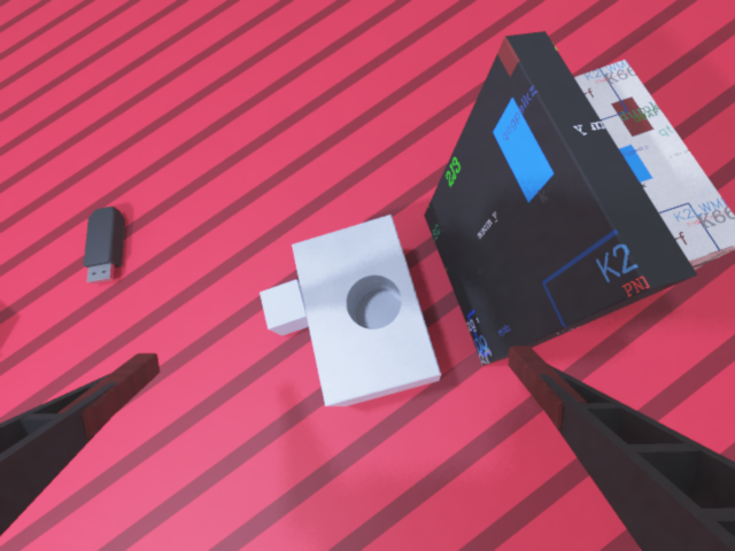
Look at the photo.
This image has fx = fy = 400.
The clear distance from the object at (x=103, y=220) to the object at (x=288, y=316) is 9.5 centimetres.
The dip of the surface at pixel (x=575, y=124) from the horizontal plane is 15°.
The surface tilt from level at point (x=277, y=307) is 0°.
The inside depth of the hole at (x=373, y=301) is 2.2 centimetres.
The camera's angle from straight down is 20°.
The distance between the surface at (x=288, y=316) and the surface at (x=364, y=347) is 4.9 centimetres.
